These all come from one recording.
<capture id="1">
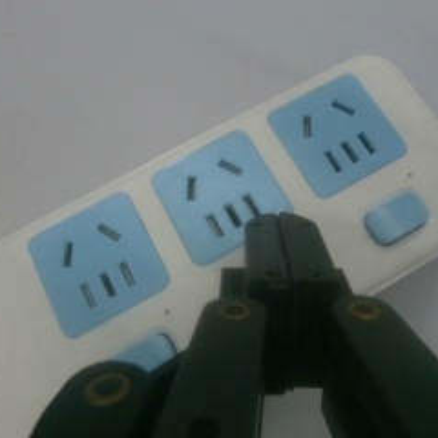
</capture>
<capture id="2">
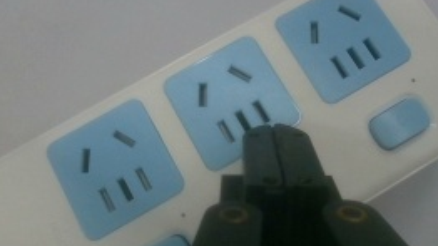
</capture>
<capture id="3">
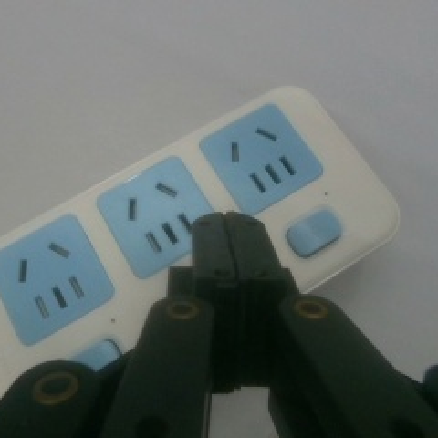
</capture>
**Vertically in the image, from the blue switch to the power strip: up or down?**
Down

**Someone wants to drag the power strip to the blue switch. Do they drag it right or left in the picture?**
Right

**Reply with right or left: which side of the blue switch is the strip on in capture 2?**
Left

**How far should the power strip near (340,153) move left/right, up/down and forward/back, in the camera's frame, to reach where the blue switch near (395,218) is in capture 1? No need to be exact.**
1cm to the right / 2cm down / 1cm back

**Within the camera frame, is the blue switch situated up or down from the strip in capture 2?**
Up

